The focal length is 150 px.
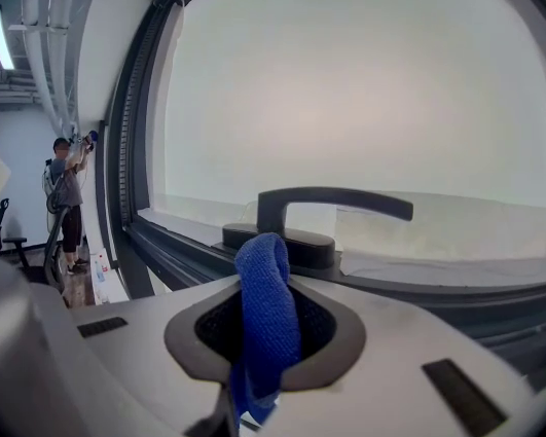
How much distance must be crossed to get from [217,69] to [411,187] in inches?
11.98

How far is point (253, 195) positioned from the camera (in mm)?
184

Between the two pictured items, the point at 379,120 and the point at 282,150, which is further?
the point at 282,150

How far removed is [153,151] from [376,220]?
477 mm

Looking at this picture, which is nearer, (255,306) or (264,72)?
(255,306)

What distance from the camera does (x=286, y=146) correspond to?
0.150 metres

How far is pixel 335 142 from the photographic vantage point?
126 mm

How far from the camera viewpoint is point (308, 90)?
124mm

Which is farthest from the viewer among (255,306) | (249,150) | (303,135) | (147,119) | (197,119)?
(147,119)

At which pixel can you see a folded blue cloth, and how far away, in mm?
(269, 302), 74 mm

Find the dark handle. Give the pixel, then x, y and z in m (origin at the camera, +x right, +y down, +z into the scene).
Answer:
[334, 195], at (0.045, -0.016, 0.108)

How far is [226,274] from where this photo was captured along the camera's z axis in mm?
144

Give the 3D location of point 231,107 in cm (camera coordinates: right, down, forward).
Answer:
(-5.6, -15.0, 17.5)

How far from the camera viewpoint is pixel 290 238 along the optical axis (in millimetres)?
131

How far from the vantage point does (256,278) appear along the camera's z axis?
79 millimetres

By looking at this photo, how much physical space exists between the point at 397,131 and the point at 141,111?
51.8cm

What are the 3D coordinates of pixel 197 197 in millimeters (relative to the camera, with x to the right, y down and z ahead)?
(-127, -33, 244)

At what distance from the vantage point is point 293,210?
0.526 feet

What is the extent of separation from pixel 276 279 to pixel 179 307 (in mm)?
48
